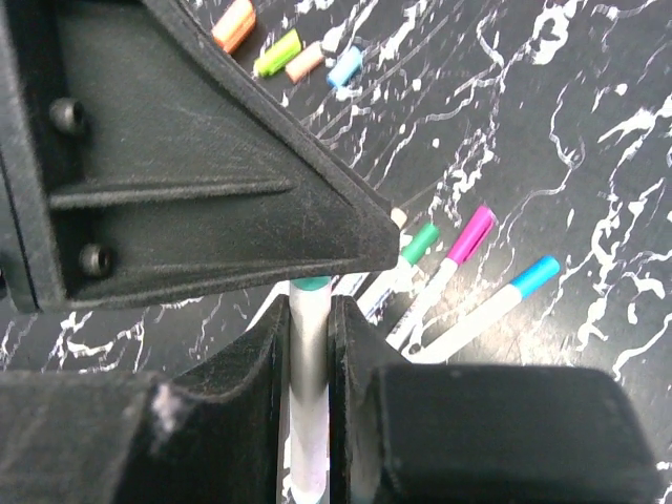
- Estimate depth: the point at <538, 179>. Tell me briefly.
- Measured from the camera, the point at <538, 179> is 27.6cm away.
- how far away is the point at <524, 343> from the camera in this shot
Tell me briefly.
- Relative to the camera, the point at <524, 343> sits at a depth of 26.0cm.
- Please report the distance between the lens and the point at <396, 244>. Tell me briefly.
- The point at <396, 244> has a depth from the camera of 10.9cm.
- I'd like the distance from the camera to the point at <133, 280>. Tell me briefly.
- The range from the camera to the point at <133, 280> is 9.5cm.
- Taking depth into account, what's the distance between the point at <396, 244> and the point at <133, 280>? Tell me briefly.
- Measured point to point, the point at <396, 244> and the point at <133, 280> are 6.5cm apart.
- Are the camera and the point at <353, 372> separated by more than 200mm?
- no
